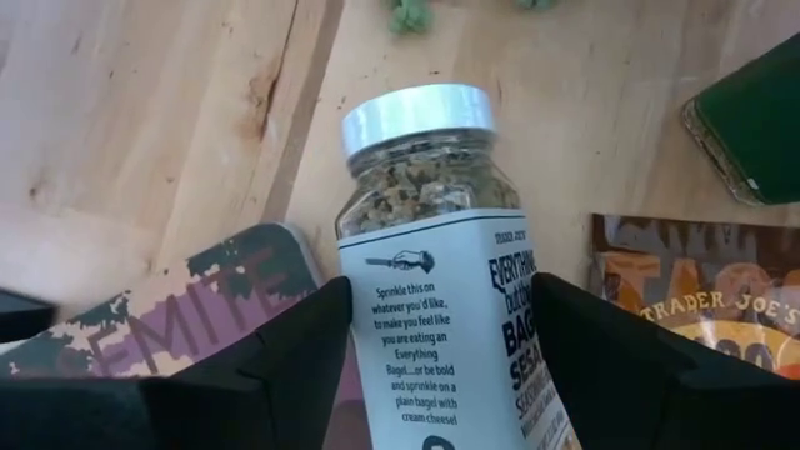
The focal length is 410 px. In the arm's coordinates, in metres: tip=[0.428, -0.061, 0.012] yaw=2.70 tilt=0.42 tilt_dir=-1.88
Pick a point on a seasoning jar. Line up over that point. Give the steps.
Seasoning jar: at (431, 223)
Where the gripper would land: (440, 299)
Gap right in the image ≈ -0.003 m
Gap up in the image ≈ 0.020 m
Image right, in the arm's axes = (cos(yaw), sin(yaw)) = (cos(2.70), sin(2.70)) = (-0.904, 0.427)
Image up, in the arm's axes = (-sin(yaw), cos(yaw)) = (-0.427, -0.904)
Move = gap right * image right + gap up * image up = -0.003 * (-0.904, 0.427) + 0.020 * (-0.427, -0.904) = (-0.006, -0.019) m
Target = tip + move = (0.428, -0.061) + (-0.006, -0.019) = (0.422, -0.080) m
Length of the move = sqrt((-0.006)^2 + (-0.019)^2) = 0.01992 m
Lined up before moving (within 0.02 m)? 0.01992 < 0.02, so yes
